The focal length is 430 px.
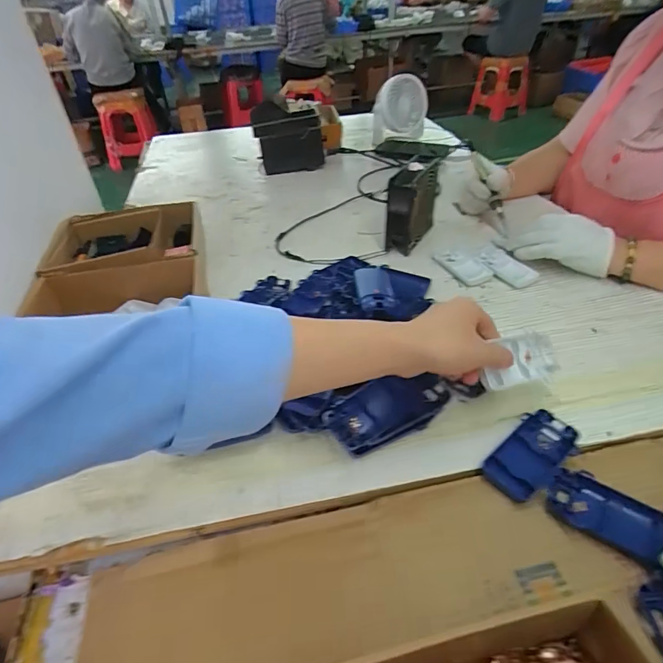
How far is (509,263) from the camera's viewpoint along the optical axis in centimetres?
63.0

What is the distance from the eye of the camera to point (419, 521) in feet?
1.221

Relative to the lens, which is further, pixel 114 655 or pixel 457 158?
pixel 457 158

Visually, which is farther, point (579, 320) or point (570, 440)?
point (579, 320)

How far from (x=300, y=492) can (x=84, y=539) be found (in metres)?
0.182

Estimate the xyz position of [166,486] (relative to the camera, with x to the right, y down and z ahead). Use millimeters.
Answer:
(-150, 139, 395)

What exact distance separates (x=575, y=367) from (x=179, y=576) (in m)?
0.441

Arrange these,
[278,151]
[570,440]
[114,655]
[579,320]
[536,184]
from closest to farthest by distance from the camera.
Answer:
1. [114,655]
2. [570,440]
3. [579,320]
4. [536,184]
5. [278,151]

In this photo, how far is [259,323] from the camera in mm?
293

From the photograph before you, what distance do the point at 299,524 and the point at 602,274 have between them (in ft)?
1.688

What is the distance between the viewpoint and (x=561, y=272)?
0.616 metres

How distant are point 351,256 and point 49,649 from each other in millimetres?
544

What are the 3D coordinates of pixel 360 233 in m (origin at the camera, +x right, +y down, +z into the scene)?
(0.050, -0.174, 0.751)

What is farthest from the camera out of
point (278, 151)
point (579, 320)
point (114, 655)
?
point (278, 151)

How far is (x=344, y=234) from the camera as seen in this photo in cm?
74.3

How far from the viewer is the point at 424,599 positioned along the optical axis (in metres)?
0.331

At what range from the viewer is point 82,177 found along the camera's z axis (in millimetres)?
866

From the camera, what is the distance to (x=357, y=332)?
32.8 cm

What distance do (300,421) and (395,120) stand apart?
0.972 m

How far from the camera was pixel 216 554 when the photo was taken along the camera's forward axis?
36.4 cm

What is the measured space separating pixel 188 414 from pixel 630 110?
31.22 inches

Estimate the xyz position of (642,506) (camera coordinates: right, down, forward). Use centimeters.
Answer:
(25.0, 14.0, 36.1)

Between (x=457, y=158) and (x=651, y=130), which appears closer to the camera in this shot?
(x=651, y=130)
